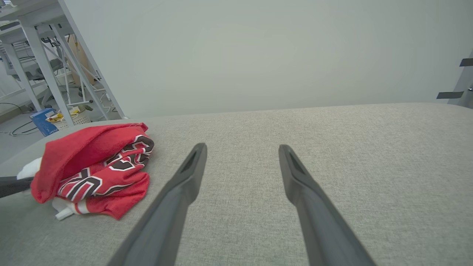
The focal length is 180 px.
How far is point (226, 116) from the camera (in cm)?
40.0
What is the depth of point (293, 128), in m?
0.32
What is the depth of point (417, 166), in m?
0.21
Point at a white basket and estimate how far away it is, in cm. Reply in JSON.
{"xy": [81, 118], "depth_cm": 131.2}
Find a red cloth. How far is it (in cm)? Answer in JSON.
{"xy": [94, 160], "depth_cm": 24.2}
